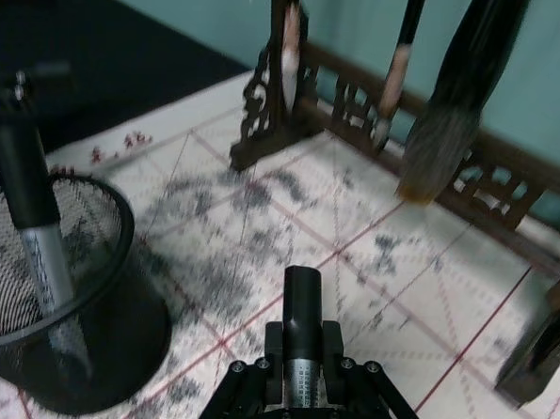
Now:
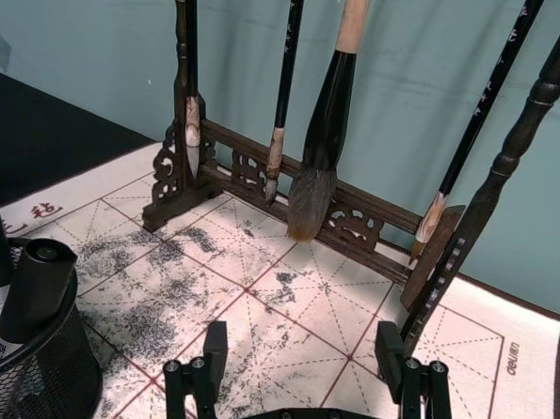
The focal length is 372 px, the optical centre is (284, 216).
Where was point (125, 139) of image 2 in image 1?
[221, 66]
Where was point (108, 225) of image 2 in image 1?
[195, 160]
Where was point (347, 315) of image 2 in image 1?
[462, 301]
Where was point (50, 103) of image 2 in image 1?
[153, 27]
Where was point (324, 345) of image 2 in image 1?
[426, 335]
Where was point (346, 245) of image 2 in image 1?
[477, 214]
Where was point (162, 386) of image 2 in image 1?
[230, 351]
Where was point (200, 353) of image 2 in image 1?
[277, 320]
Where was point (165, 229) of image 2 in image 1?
[253, 170]
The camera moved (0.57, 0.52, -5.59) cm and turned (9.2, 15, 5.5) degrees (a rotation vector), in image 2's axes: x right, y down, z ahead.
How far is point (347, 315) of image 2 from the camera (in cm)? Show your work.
Match in image 1: (462, 301)
Lens distortion: small
Corrected for the turn = (462, 301) rotated by (-9.2, -15, -5.5) degrees = (368, 344)
Disparity in y = 344 - 315 = 29 px
Pixels from centre = 344 - 216 = 128 px
Depth = (focal length * move down - pixels from centre * move ahead) / disparity = (372 * 0.52 - 128 * (-5.59)) / 29 = (193.44 - (-715.52)) / 29 = 908.96 / 29 = 31.3 cm
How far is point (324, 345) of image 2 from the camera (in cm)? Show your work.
Match in image 1: (426, 335)
Lens distortion: small
Corrected for the turn = (426, 335) rotated by (-9.2, -15, -5.5) degrees = (341, 385)
Disparity in y = 385 - 345 = 40 px
Pixels from centre = 385 - 216 = 169 px
Depth = (focal length * move down - pixels from centre * move ahead) / disparity = (372 * 0.52 - 169 * (-5.59)) / 40 = (193.44 - (-944.71)) / 40 = 1138.15 / 40 = 28.5 cm
